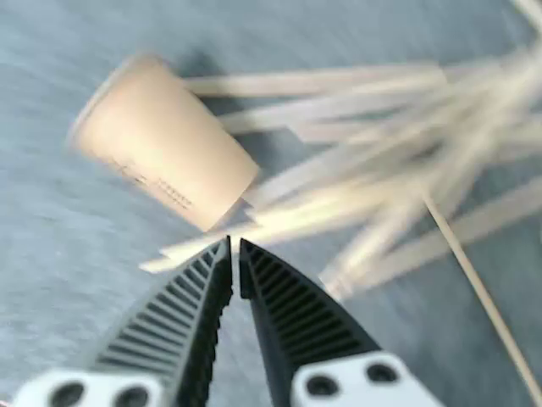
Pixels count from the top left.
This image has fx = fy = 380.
Prompt: Which is closer to where the photo was taken from, the point at (521, 105) or the point at (337, 329)? Reply in plain English.
Response: Between the point at (521, 105) and the point at (337, 329), the one that comes first in depth is the point at (337, 329).

Prompt: How far is the point at (337, 329) away from the point at (396, 246)? Reply in plain English.
Response: The 3D distance between the point at (337, 329) and the point at (396, 246) comes to 17.4 cm.

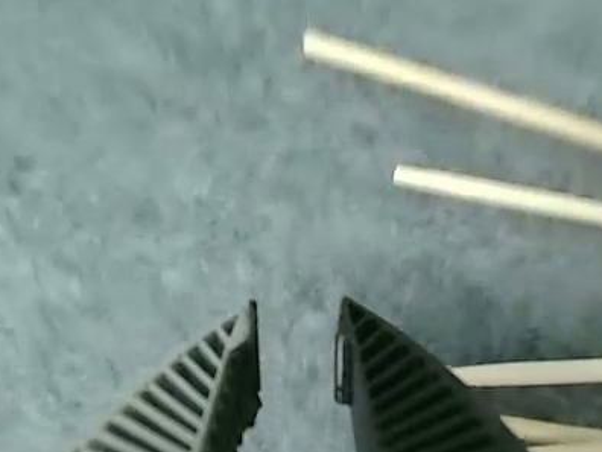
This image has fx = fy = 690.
Prompt: How far is the point at (572, 352) away from the point at (15, 57)? Reply in plain English.
Response: The 3D distance between the point at (572, 352) and the point at (15, 57) comes to 16.1 cm.

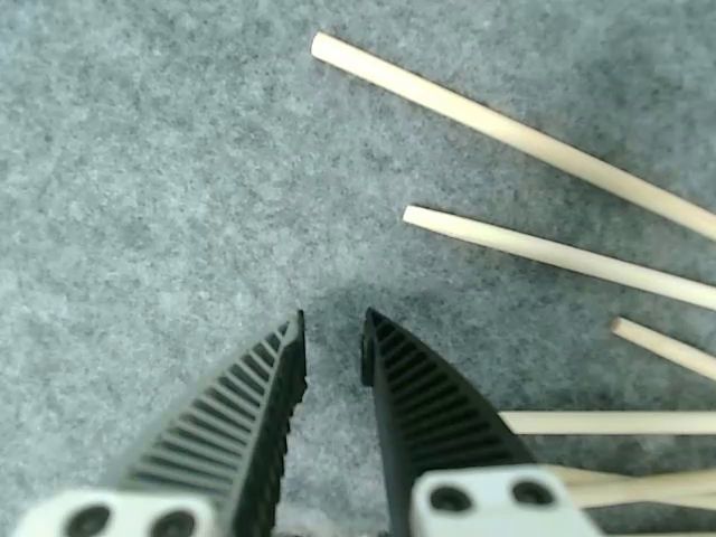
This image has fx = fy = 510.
Prompt: How far is the point at (521, 432) away from the point at (144, 406)? Reply in plain English.
Response: The 3D distance between the point at (521, 432) and the point at (144, 406) comes to 9.3 cm.

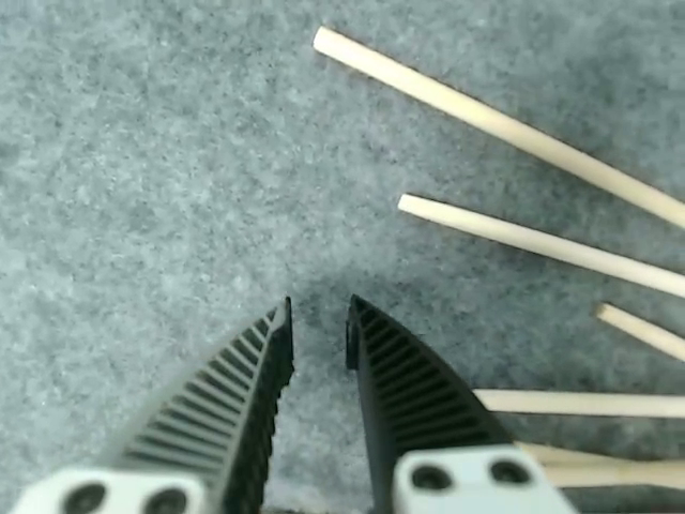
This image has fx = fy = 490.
Prompt: How far is the point at (401, 266) away from the point at (206, 269)? Reply in plain English.
Response: The 3D distance between the point at (401, 266) and the point at (206, 269) comes to 4.9 cm.

